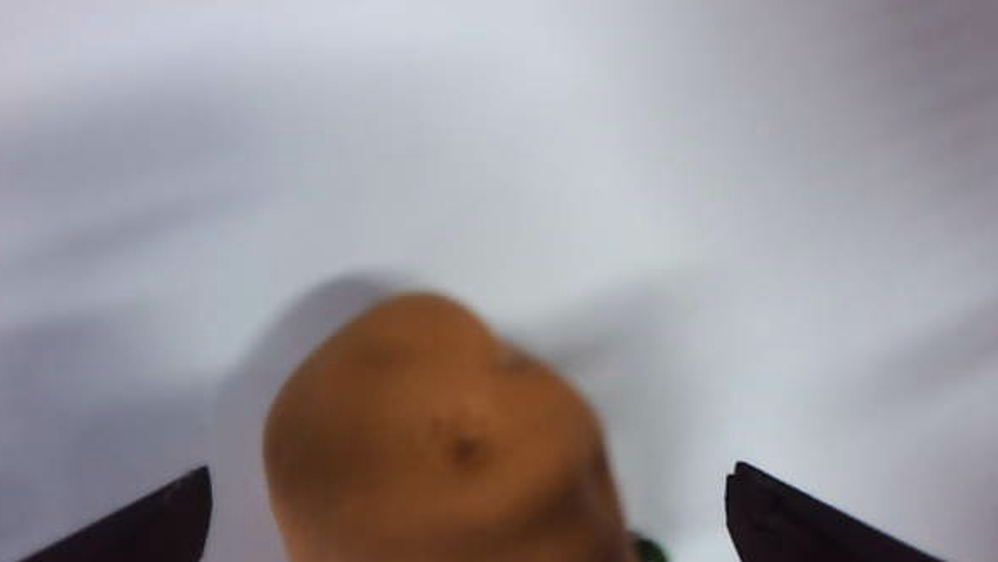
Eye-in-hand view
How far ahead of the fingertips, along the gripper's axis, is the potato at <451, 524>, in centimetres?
Approx. 0.6 centimetres.
